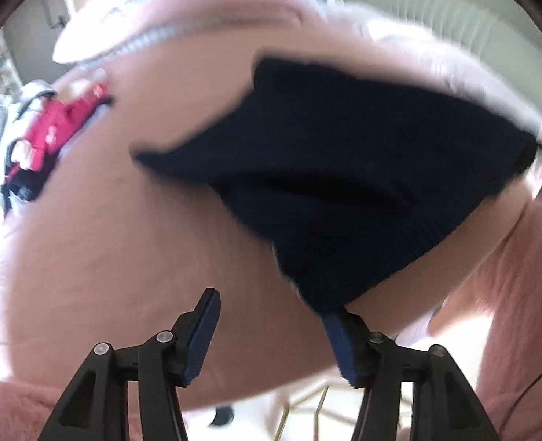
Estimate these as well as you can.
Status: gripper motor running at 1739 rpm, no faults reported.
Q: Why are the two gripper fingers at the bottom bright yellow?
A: They aren't yellow; the gripper fingers are black.
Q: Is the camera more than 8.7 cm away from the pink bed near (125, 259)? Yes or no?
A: Yes.
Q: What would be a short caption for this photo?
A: Gripper approaching dark fabric
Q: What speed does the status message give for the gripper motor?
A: The gripper motor is running at 1739 rpm.
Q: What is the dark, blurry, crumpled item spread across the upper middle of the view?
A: A piece of cloth
